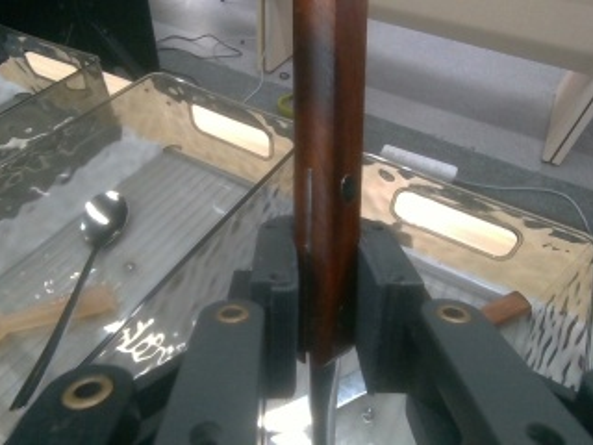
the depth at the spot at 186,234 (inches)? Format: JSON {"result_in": 12.4}
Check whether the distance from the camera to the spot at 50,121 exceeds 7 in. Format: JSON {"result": true}
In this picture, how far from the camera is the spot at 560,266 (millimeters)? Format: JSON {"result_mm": 256}
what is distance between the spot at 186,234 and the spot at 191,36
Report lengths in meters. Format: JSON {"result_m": 2.035}
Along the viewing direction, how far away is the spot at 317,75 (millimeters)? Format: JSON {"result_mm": 75}
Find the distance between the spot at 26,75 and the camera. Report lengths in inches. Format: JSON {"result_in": 16.4}
